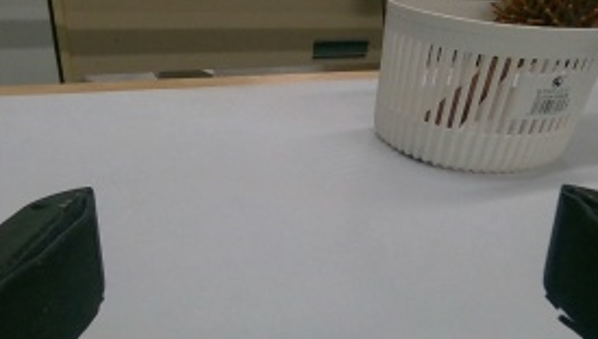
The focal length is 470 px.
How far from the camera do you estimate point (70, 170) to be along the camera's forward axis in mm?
291

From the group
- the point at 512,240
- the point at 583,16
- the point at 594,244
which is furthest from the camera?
the point at 583,16

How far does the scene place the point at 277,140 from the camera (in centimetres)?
35.9

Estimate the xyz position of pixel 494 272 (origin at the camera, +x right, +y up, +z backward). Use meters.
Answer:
(0.097, -0.051, -0.239)

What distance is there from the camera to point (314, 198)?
0.29 metres

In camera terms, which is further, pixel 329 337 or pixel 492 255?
pixel 492 255

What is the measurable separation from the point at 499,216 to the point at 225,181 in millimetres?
167

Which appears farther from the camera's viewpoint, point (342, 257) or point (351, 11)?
point (351, 11)

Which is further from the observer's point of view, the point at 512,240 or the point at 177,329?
the point at 512,240

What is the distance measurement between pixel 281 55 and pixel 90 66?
1.995 ft

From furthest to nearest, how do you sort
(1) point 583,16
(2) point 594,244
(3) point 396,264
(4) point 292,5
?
1. (4) point 292,5
2. (1) point 583,16
3. (3) point 396,264
4. (2) point 594,244

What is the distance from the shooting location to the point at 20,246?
0.07 m

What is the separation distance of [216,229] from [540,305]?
0.16 m

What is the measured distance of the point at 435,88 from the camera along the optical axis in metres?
0.32

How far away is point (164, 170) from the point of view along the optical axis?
0.30 m

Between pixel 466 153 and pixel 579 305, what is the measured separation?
249 millimetres

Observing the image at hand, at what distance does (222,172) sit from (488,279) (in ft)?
0.55

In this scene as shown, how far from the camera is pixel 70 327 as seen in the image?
0.248ft

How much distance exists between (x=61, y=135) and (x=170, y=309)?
20.0cm

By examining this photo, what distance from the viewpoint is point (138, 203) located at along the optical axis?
0.27 meters

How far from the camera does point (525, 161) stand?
0.33 metres

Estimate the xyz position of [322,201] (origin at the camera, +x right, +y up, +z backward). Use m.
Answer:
(0.014, -0.019, -0.287)

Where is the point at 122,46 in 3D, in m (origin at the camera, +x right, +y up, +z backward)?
(-0.523, 0.364, -1.373)
